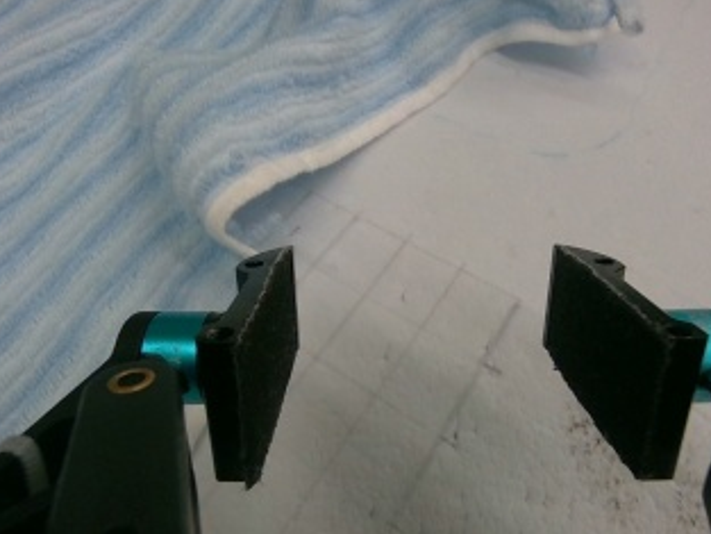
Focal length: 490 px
[request] The spot at pixel (37,394) — depth? (Unit: cm)
[reply] roughly 13.4 centimeters
[request] I want the one farther from the camera, the spot at pixel (603,198) or the spot at pixel (71,357).
[reply] the spot at pixel (603,198)
[request] Looking at this photo, what's the depth of the spot at pixel (346,242)? (Unit: cm)
[reply] roughly 15.9 centimeters
[request] How much distance separates the camera from the bare mat located at (437,335)? (Unit: cm)
[reply] roughly 14.0 centimeters
[request] How much distance separates the camera from the spot at pixel (491,130)? (Unit: cm)
[reply] roughly 18.6 centimeters
